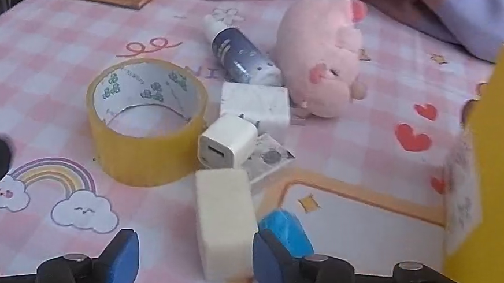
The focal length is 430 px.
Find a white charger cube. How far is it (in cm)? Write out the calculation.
Position in the image: (228, 146)
Opposite edges: (198, 142), (256, 142)
Size in pixels = 256 - 198 = 58 px
True size ≈ 3.7 cm
Depth = focal length · true size / size in pixels = 430 · 3.7 / 58 = 27.4 cm
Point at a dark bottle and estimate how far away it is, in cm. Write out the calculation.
Position in the image: (242, 56)
Opposite edges: (223, 74), (252, 42)
Size in pixels = √((252 - 223)² + (74 - 42)²) = 43 px
True size ≈ 3.6 cm
Depth = focal length · true size / size in pixels = 430 · 3.6 / 43 = 36.0 cm
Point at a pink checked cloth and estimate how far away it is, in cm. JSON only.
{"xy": [22, 53], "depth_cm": 39.6}
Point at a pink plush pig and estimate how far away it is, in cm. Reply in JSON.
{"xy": [325, 58], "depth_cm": 31.0}
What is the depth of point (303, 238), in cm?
22.9
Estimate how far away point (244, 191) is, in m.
0.231
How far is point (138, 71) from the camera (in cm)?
31.8
